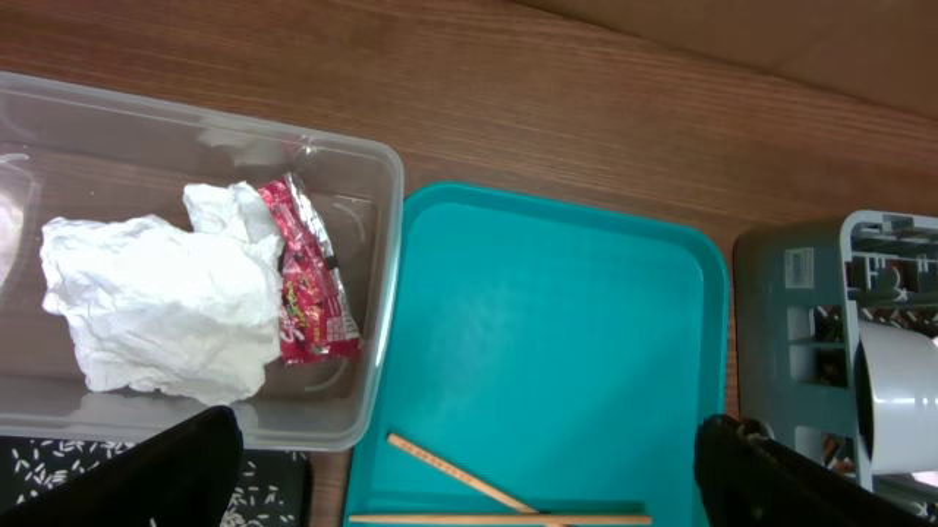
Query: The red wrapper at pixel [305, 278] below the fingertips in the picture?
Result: no
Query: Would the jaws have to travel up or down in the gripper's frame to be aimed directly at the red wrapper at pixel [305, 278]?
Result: down
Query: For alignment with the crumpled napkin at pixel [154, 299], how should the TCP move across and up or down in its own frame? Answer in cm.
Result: left 21.9cm, then down 9.4cm
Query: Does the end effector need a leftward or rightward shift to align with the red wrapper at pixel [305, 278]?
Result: left
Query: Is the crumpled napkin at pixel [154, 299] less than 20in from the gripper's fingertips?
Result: yes
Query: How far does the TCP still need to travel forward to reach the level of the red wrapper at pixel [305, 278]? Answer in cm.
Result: roughly 23.8cm
